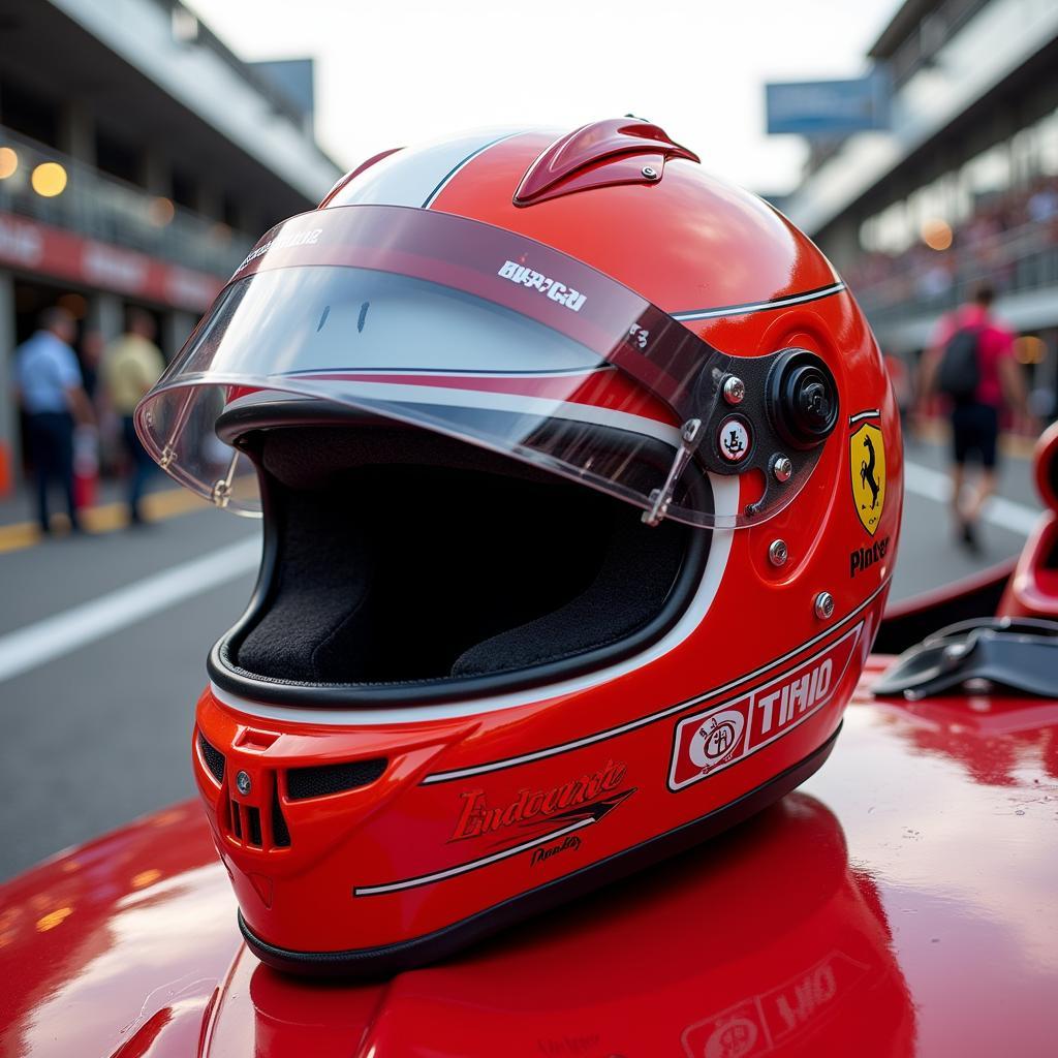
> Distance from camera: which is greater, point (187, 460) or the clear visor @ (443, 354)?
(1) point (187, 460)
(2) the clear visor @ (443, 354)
(1) point (187, 460)
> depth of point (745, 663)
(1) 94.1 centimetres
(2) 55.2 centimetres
(2) 55.2 centimetres
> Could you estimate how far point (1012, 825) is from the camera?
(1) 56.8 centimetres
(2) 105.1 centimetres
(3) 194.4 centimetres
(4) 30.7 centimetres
(1) 56.8 centimetres
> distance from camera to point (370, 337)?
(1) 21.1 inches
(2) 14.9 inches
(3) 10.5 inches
(1) 21.1 inches
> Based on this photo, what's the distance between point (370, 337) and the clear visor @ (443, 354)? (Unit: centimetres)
2.7 centimetres
